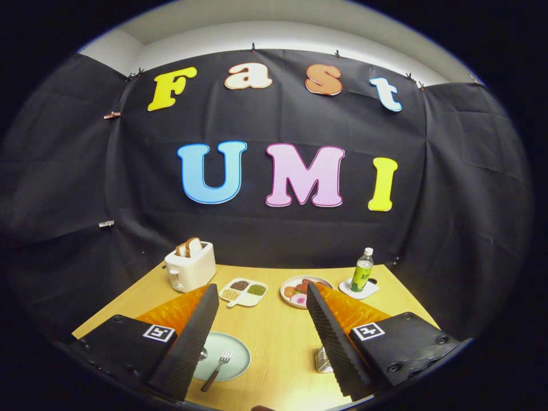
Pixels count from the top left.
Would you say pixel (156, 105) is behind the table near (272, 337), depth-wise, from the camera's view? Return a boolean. true
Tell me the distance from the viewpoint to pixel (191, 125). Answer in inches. 30.8 inches
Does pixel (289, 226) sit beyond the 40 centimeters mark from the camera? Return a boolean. true
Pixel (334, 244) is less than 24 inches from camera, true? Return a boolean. false
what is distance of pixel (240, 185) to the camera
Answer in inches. 33.4 inches
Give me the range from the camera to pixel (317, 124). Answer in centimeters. 80.7 centimeters
